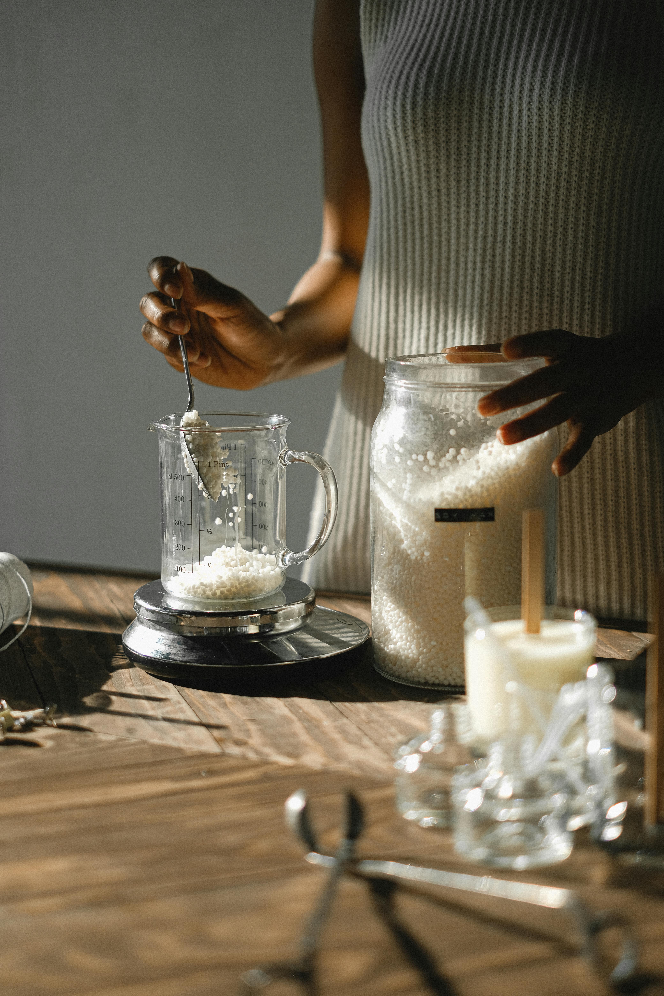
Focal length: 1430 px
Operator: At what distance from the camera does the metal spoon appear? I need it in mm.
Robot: about 1104mm
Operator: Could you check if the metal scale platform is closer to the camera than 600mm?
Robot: no
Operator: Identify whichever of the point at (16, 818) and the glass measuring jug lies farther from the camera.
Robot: the glass measuring jug
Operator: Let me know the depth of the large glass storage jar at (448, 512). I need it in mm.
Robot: about 1011mm
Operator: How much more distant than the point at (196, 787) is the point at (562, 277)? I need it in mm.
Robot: about 481mm
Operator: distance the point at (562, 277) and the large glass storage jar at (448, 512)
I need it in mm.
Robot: about 454mm
